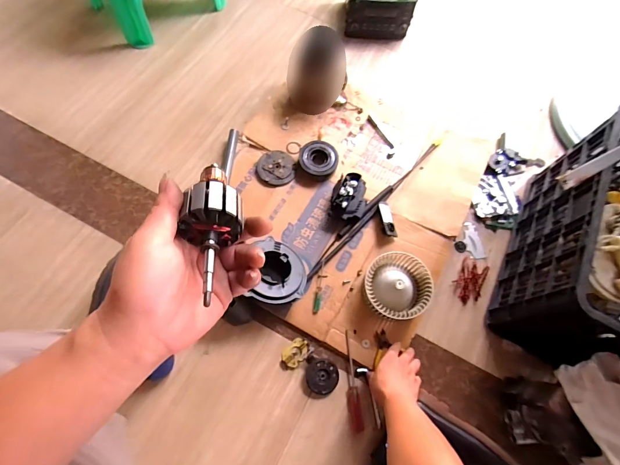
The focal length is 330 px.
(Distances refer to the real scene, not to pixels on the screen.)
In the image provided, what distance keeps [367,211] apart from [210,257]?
634 millimetres

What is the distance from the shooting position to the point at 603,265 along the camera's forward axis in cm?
57.3

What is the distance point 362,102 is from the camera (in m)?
0.994

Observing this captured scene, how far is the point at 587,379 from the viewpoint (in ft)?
1.861

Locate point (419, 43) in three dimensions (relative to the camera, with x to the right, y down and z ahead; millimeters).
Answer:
(376, -648, 1139)

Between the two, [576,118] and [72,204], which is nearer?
[72,204]

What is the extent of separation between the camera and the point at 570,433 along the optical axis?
1.867 feet

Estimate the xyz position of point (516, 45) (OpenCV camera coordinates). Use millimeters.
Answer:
(746, -677, 1197)

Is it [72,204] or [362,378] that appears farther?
[72,204]

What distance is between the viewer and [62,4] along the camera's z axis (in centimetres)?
114.1

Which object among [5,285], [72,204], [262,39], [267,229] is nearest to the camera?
[267,229]

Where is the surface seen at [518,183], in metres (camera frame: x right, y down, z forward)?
(0.593, -0.138, 0.943)

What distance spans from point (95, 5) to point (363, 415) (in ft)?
4.882

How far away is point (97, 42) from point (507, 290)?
1.404 metres

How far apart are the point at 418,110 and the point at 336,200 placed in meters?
0.416

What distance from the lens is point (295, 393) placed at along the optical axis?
0.702 meters

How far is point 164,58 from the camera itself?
1053mm

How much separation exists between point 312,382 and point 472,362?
1.215ft

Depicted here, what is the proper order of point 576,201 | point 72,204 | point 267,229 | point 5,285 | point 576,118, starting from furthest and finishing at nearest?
1. point 576,118
2. point 72,204
3. point 5,285
4. point 576,201
5. point 267,229

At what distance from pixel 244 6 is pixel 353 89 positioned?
0.525 m

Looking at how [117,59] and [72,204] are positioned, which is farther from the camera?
[117,59]

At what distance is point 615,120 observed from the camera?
0.675m

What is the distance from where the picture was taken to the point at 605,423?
531mm
